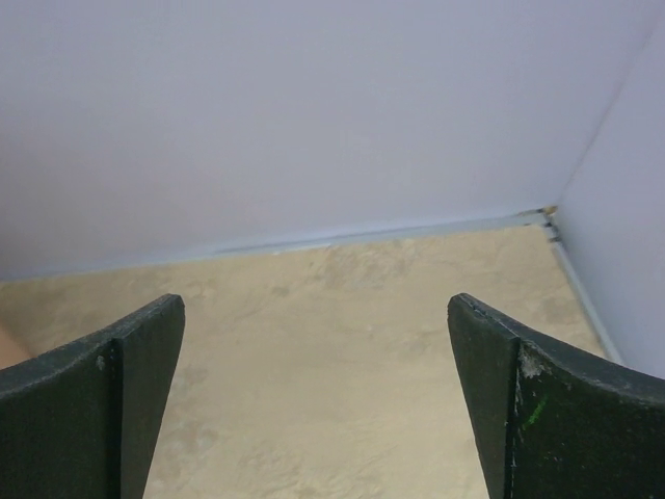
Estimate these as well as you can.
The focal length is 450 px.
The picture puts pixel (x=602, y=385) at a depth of 3.0 inches.
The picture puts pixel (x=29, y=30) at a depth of 16.6 inches.
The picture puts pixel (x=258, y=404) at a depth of 21.4 inches.
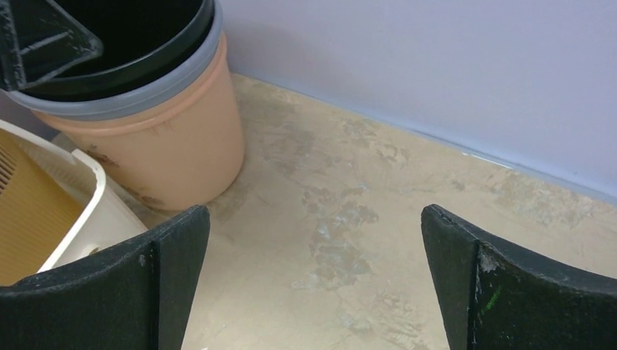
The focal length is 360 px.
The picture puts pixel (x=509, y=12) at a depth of 17.3 inches.
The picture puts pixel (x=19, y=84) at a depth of 9.0 inches.
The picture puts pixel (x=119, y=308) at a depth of 3.2 inches.
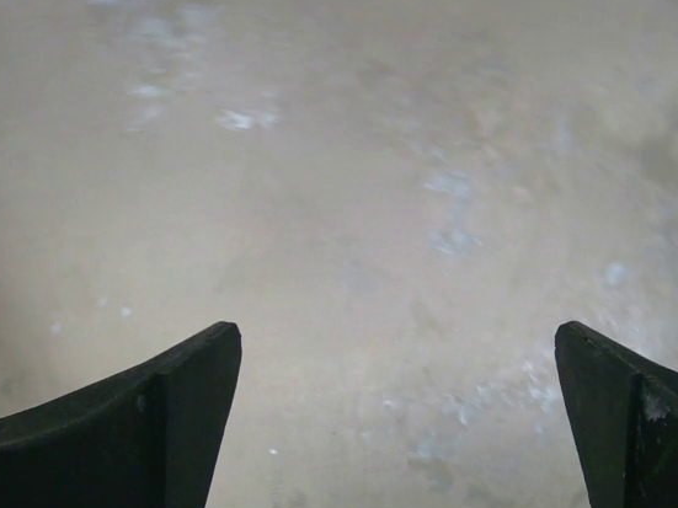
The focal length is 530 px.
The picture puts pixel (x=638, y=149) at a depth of 12.6 inches.
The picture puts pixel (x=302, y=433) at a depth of 16.8 inches.
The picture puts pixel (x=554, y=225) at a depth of 13.5 inches.
